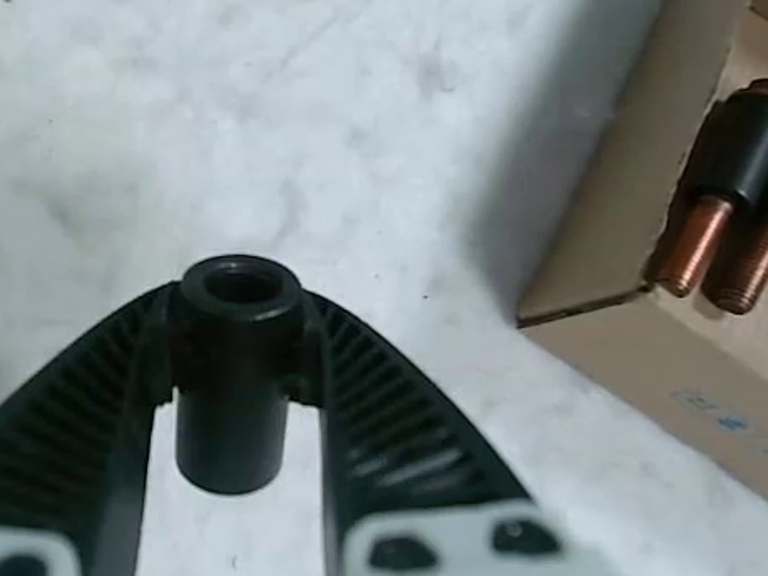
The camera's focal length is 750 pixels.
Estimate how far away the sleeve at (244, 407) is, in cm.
13.0
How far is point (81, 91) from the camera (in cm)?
19.4
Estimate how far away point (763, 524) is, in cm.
19.1
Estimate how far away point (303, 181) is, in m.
0.197
